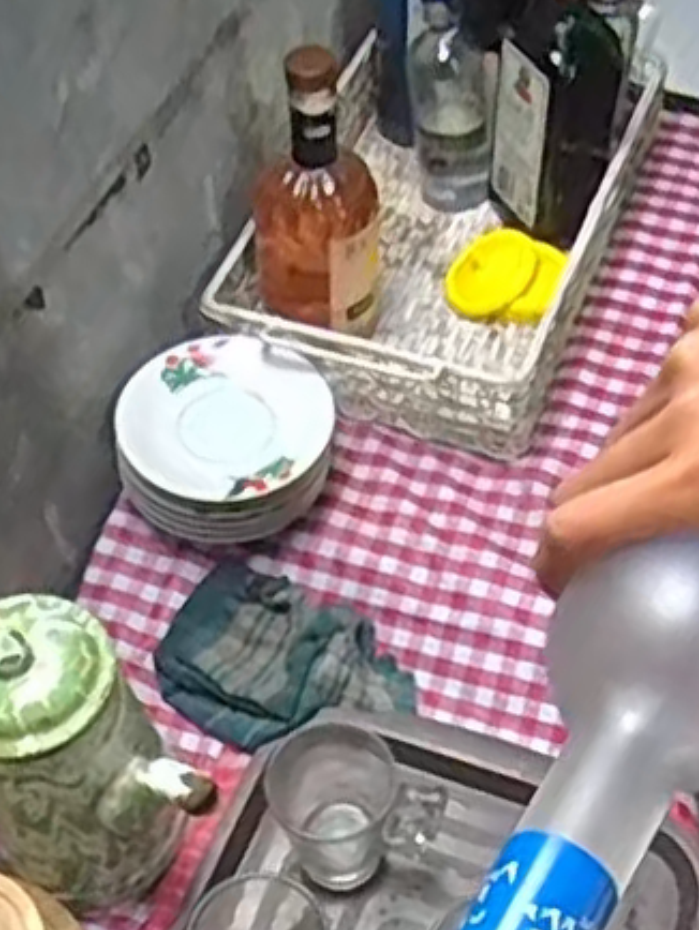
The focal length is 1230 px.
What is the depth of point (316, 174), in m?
0.861
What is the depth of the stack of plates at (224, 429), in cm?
89.2
